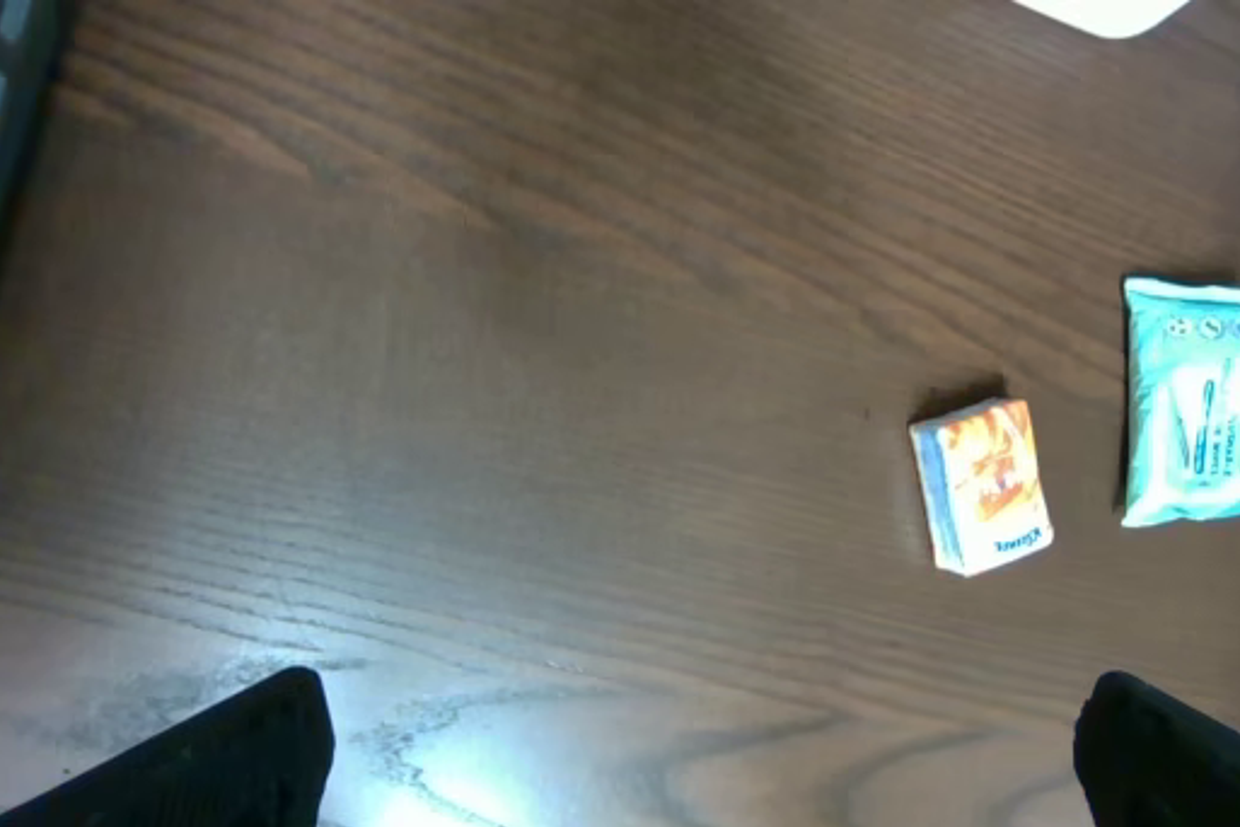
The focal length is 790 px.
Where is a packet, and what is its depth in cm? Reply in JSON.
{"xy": [1207, 330], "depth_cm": 42.6}
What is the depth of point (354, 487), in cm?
30.9
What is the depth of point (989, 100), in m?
0.391
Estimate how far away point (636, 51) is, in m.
0.336
